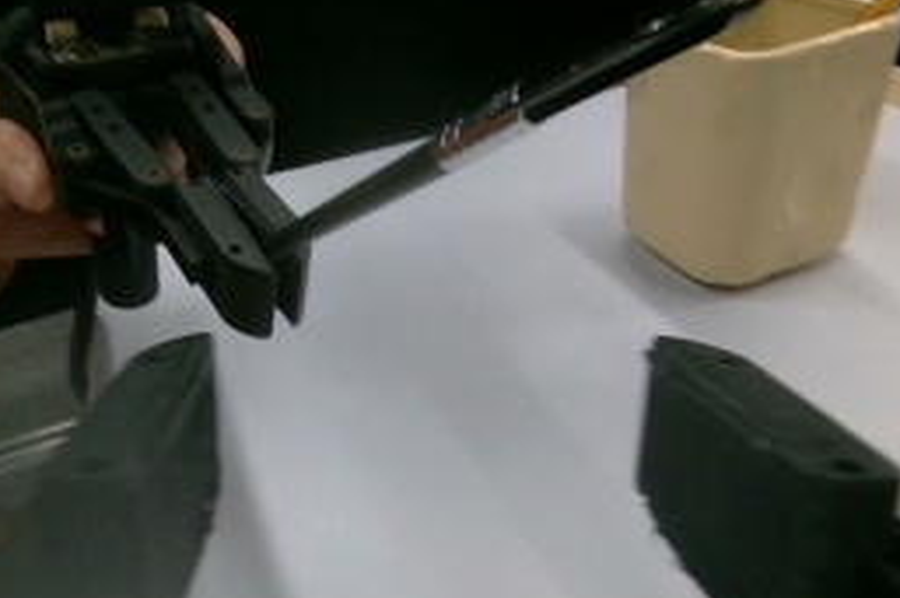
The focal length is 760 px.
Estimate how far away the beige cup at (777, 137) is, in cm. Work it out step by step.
Real size: about 10.1 cm
Edges: (627, 98), (868, 161)
Apparent size = sqrt((868 - 627)^2 + (161 - 98)^2) = 249 px
Depth = focal length * real size / apparent size = 760 * 10.1 / 249 = 30.8 cm
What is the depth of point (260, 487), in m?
0.295
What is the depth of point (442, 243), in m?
0.423
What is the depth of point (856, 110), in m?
0.298
